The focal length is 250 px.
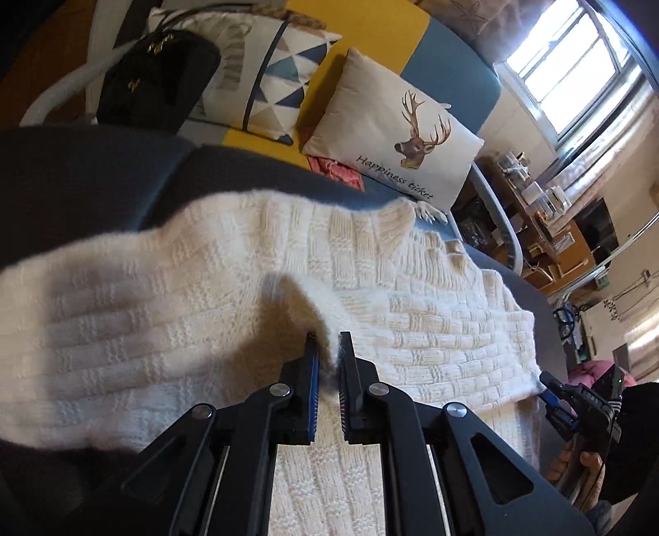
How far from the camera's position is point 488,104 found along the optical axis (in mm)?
611

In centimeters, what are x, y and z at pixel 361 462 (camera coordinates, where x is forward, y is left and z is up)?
(12.8, -2.3, -12.0)

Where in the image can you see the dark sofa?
(103, 173)

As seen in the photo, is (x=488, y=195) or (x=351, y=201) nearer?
(x=351, y=201)

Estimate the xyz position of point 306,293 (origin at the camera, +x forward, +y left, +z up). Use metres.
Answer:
(0.138, 0.010, -0.011)

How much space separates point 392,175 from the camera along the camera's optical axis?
2.139ft

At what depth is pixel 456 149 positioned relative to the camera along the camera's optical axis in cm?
62.0

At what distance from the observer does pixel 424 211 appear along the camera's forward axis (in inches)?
28.18

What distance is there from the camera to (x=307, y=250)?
7.20 inches

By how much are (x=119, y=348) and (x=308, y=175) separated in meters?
0.23

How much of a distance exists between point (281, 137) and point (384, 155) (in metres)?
0.27

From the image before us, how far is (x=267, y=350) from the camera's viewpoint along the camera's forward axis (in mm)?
139

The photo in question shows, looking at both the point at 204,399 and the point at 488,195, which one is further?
the point at 488,195

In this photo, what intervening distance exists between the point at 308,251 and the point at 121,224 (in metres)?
0.14

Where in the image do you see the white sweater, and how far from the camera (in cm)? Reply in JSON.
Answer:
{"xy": [412, 297], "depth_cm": 21.7}

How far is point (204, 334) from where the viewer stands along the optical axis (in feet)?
0.41

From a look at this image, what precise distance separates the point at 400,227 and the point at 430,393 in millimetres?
149

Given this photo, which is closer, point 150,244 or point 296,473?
point 296,473

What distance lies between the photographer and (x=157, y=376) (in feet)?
0.33
